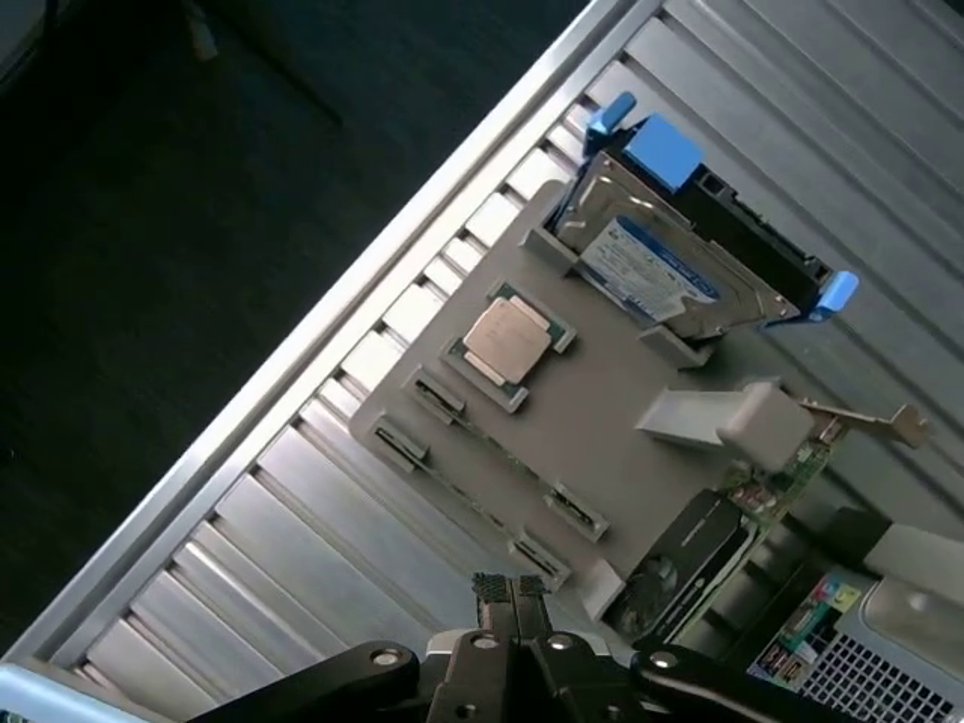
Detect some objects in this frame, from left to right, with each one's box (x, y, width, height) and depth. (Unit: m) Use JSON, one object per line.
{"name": "gray plastic tray", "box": [351, 182, 381, 404], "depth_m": 0.367}
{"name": "cpu processor", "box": [446, 282, 129, 131], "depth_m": 0.356}
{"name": "hard drive", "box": [550, 114, 307, 228], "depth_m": 0.248}

